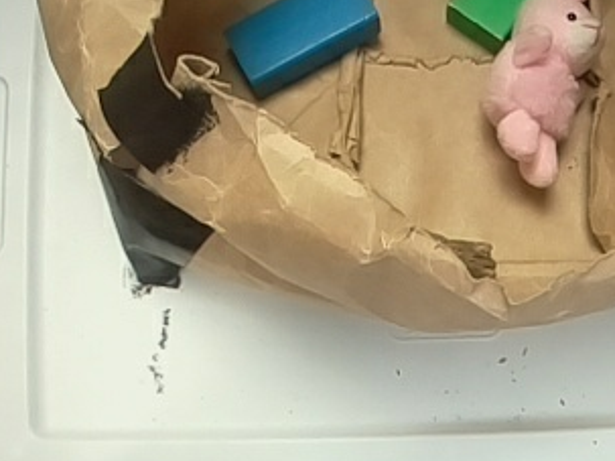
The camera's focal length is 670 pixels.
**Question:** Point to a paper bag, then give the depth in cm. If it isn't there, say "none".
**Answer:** x=356, y=234, 16.6 cm

